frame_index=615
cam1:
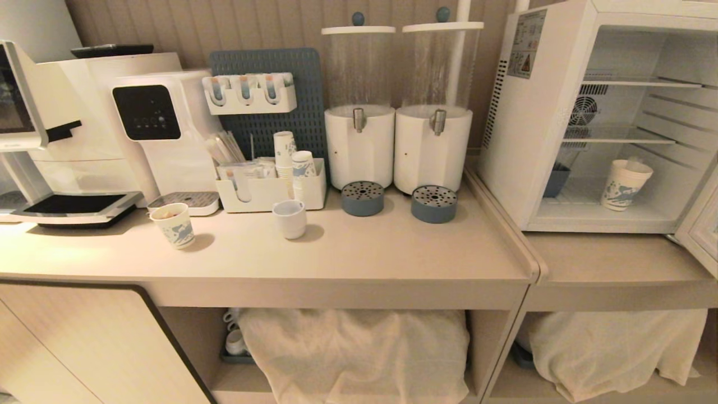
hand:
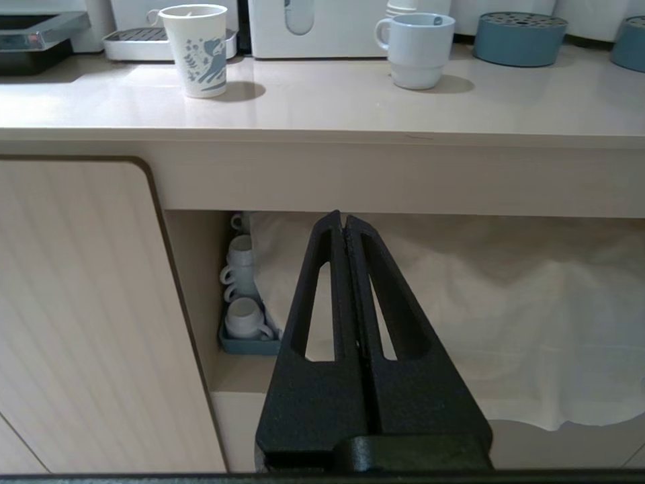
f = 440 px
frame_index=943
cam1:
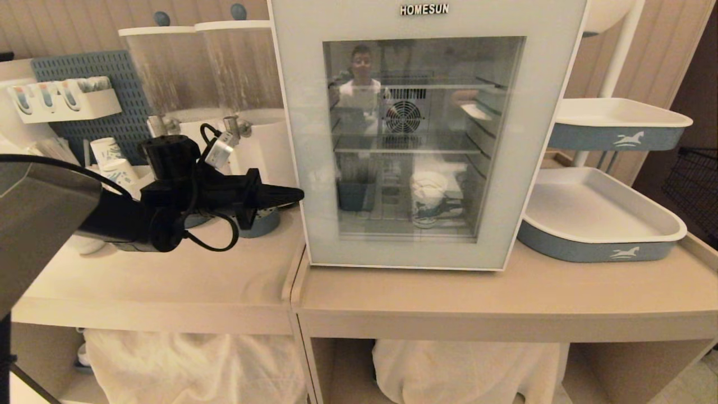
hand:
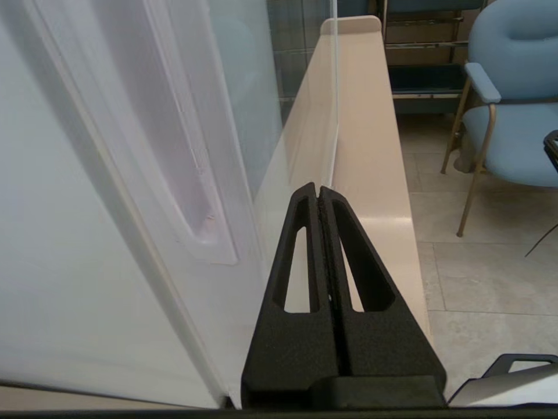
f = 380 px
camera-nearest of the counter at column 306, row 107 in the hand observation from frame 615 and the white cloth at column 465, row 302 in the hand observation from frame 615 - the counter
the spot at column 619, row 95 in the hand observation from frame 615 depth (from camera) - 55 centimeters
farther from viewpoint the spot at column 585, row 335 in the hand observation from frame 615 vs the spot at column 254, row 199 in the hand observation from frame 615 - the spot at column 585, row 335 in the hand observation from frame 615
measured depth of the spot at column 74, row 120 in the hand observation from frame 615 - 47 centimeters
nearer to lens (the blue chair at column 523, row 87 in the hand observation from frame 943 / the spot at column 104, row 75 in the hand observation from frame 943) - the spot at column 104, row 75 in the hand observation from frame 943
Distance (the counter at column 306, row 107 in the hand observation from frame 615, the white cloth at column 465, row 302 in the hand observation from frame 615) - 44 centimeters
